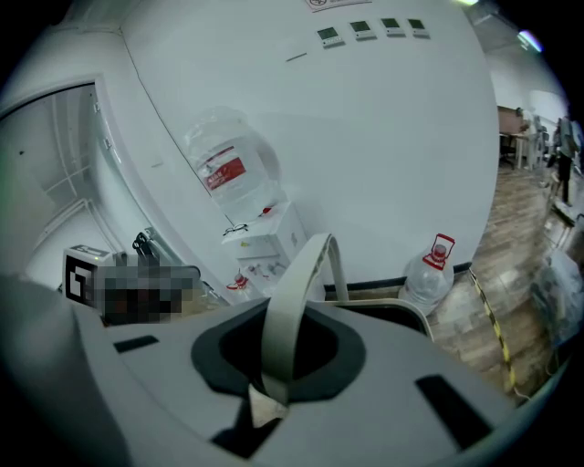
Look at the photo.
| depth reading for the handle seen at <290, 315> | 73 mm |
| depth difference (the surface at <255, 264> farther than the surface at <281, 222>) | 88 mm |
| sensor-to-surface at <177, 185> distance | 713 mm |
| the surface at <274, 307> depth (from camera) | 79 mm |
| spatial distance the handle seen at <290, 315> to the surface at <177, 185> | 1023 mm |
